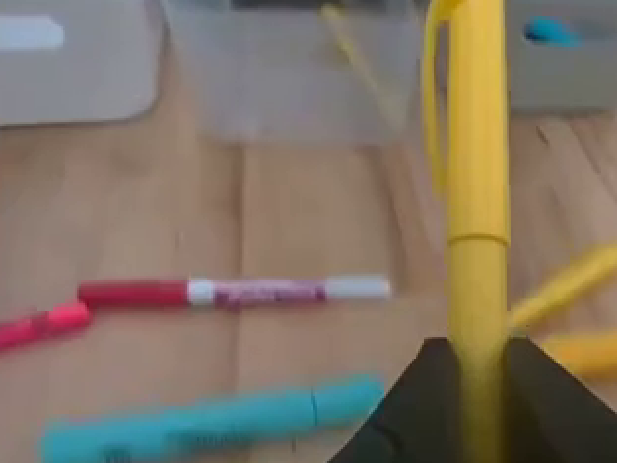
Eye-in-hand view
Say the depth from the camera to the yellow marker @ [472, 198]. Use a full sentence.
The range from the camera to the yellow marker @ [472, 198] is 10.6 centimetres.
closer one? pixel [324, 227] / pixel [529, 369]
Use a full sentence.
Of pixel [324, 227] and pixel [529, 369], the lower depth value goes to pixel [529, 369].
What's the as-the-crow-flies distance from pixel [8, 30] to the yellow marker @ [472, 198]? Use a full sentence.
A straight line from pixel [8, 30] to the yellow marker @ [472, 198] would be 32.8 centimetres long.
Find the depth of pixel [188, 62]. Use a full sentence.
The camera sees pixel [188, 62] at a depth of 34.8 centimetres.
